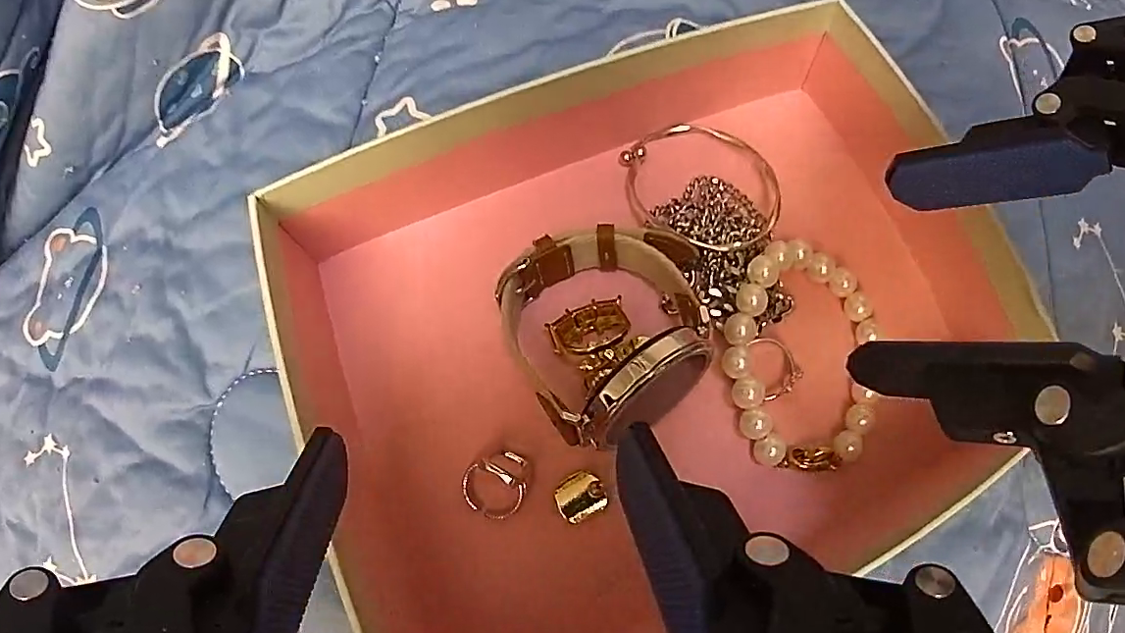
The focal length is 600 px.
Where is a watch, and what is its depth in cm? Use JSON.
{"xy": [645, 383], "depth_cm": 14.0}
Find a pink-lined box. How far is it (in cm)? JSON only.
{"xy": [483, 626], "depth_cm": 15.4}
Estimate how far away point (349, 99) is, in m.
0.226
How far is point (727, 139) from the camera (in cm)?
19.6
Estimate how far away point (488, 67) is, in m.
0.219
